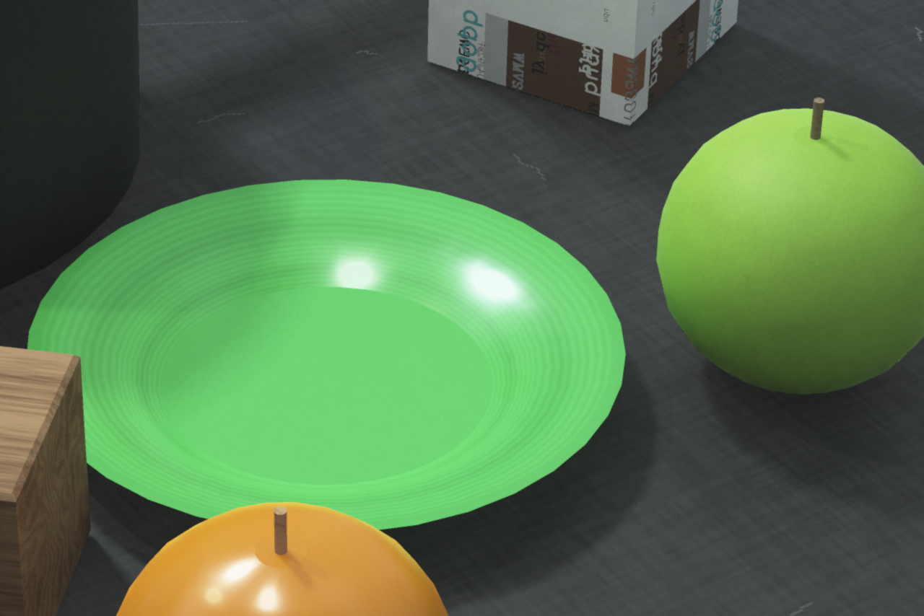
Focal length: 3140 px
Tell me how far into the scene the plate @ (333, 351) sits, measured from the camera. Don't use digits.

seventy-seven centimetres

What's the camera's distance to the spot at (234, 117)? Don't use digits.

eighty-seven centimetres

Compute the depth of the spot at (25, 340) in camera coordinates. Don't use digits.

seventy-eight centimetres

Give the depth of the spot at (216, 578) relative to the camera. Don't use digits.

sixty-one centimetres

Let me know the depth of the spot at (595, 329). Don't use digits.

seventy-six centimetres

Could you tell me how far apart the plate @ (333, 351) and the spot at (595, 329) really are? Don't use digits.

six centimetres

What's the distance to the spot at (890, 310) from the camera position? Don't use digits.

seventy-three centimetres

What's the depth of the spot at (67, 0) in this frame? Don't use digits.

seventy-seven centimetres

